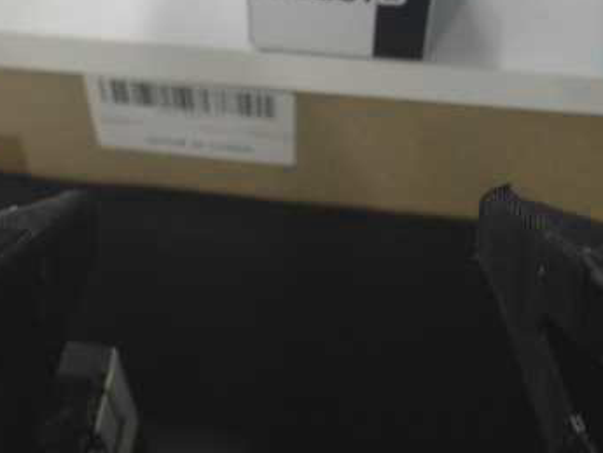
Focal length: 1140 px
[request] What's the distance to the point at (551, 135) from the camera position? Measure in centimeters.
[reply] It's 37.0cm away.
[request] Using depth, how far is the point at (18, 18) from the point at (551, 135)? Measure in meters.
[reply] About 0.172m, straight-line.
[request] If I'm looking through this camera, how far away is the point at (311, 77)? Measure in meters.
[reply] Roughly 0.318m from the viewpoint.
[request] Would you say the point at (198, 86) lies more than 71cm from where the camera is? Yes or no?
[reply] no
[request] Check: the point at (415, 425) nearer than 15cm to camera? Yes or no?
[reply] no
